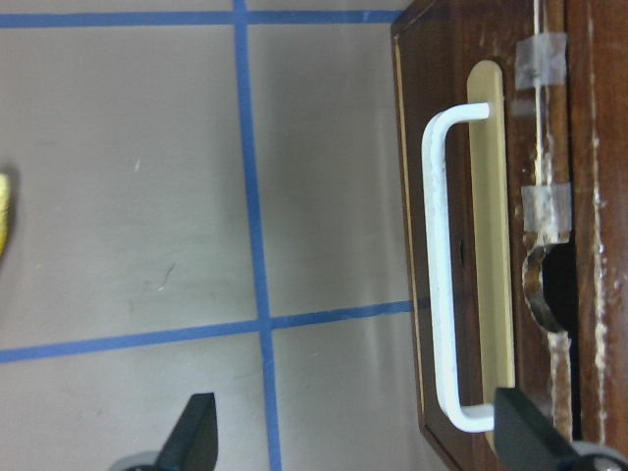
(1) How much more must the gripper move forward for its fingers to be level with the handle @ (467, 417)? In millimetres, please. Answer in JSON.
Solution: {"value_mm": 70}
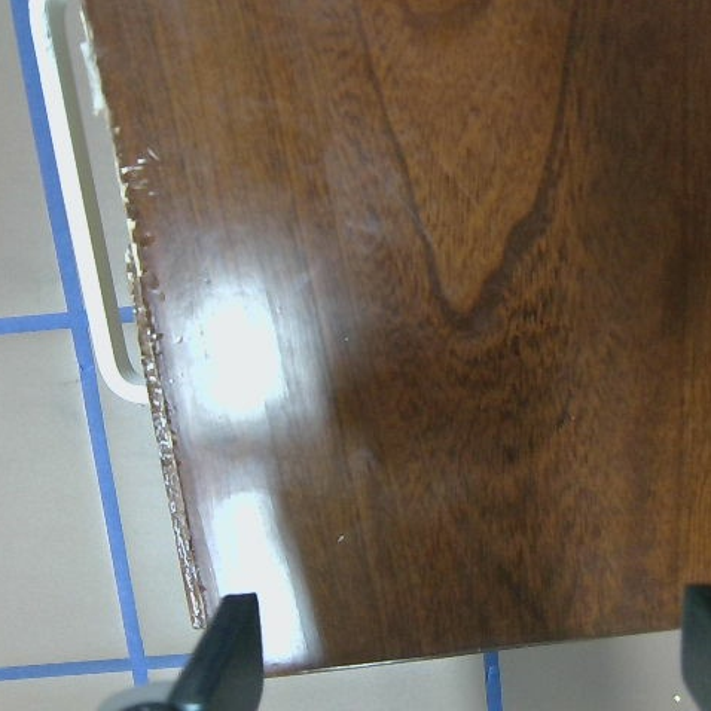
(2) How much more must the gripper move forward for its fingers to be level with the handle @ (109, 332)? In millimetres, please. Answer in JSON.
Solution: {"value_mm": 133}
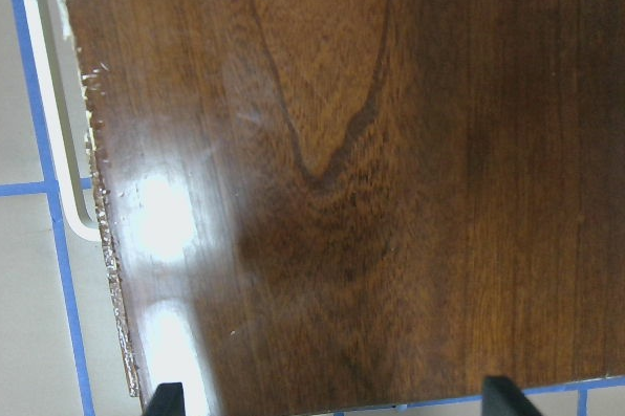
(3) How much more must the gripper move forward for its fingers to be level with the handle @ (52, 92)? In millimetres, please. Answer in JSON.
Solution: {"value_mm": 154}
